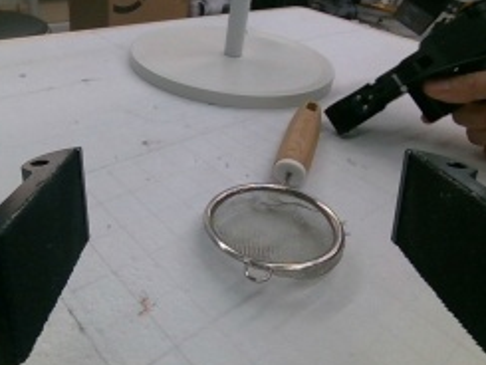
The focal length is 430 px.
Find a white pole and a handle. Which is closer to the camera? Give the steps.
White pole: pixel (233, 44), depth ≈ 43.7 cm
Handle: pixel (294, 155), depth ≈ 26.8 cm
Comparison: 26.8 < 43.7
Closer to the camera: handle
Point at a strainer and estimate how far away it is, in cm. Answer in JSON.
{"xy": [272, 227], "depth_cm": 24.0}
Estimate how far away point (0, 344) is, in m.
0.069
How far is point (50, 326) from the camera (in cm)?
17.3
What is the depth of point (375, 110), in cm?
32.3
